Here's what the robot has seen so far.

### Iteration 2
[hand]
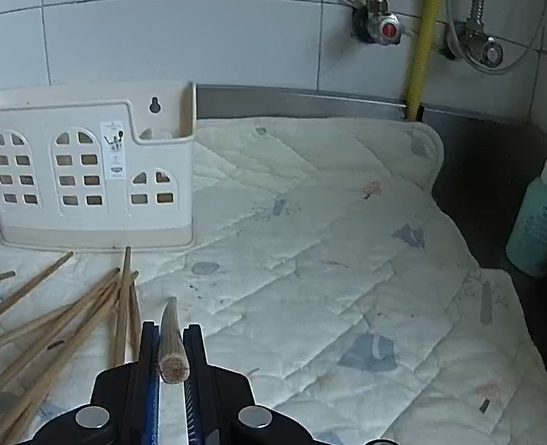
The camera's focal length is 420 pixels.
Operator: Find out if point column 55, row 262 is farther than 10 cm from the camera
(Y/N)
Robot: Y
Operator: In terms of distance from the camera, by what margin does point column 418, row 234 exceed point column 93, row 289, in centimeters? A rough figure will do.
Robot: 13 cm
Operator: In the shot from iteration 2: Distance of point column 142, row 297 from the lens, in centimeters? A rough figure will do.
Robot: 32 cm

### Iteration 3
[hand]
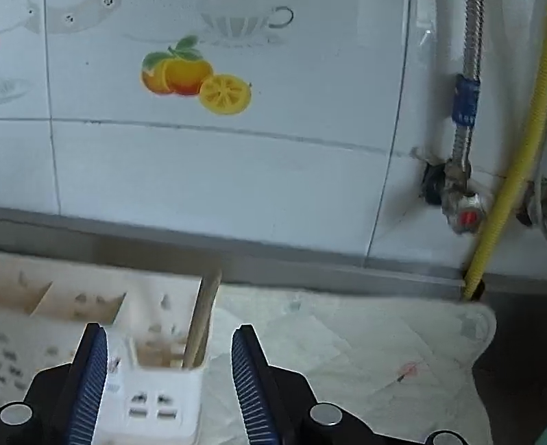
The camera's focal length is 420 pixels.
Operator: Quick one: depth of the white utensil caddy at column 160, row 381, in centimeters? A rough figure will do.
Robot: 27 cm
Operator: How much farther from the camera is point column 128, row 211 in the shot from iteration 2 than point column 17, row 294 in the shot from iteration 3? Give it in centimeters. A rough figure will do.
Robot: 5 cm
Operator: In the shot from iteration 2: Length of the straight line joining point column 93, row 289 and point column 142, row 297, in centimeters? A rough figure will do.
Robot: 4 cm

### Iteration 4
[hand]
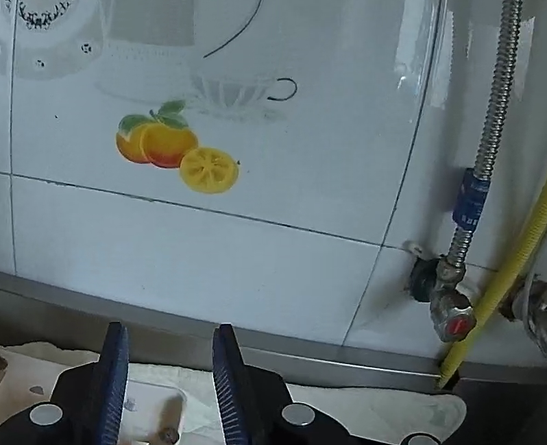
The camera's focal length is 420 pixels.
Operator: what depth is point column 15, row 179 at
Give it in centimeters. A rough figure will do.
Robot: 32 cm

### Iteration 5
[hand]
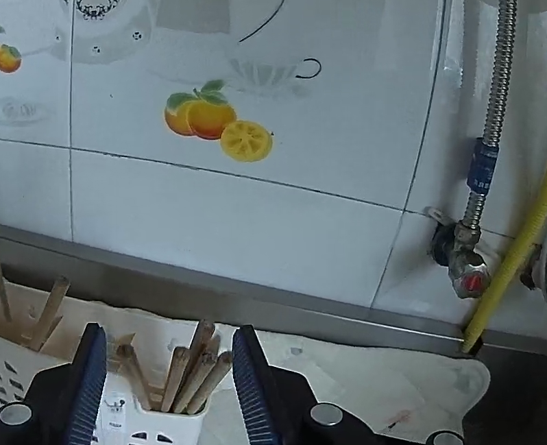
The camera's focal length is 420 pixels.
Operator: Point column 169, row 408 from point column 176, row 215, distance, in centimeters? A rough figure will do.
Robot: 20 cm
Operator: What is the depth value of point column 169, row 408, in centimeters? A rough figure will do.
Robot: 27 cm

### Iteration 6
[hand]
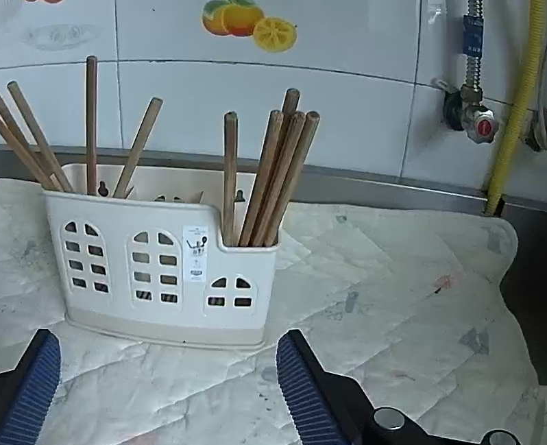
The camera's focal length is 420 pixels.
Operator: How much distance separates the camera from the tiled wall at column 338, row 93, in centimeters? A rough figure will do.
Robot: 44 cm
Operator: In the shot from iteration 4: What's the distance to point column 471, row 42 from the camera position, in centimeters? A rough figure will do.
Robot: 29 cm

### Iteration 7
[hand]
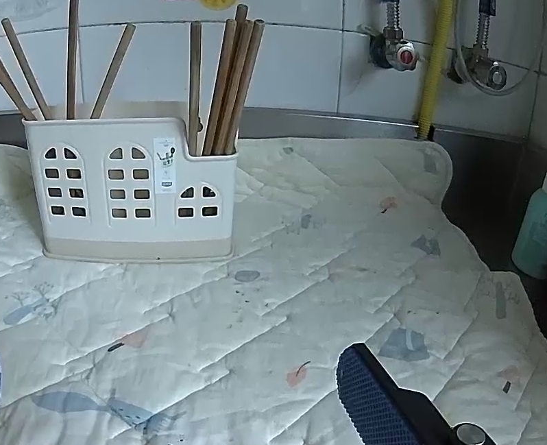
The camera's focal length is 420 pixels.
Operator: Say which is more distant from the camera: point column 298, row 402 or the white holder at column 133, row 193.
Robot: the white holder at column 133, row 193
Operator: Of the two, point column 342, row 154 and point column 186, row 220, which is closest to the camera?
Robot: point column 186, row 220
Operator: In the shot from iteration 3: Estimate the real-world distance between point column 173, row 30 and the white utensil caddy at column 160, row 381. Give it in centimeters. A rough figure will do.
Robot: 29 cm
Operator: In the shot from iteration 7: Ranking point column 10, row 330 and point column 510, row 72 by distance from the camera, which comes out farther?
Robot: point column 510, row 72
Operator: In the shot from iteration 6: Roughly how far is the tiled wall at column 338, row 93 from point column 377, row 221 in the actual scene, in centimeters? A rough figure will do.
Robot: 14 cm
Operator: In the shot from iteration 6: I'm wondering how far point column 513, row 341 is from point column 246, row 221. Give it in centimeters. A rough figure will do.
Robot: 34 cm
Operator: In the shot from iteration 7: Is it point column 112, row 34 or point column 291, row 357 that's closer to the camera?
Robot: point column 291, row 357
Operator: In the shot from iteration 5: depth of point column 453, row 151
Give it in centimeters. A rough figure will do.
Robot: 36 cm
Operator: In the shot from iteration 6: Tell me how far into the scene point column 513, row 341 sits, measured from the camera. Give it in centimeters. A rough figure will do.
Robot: 40 cm
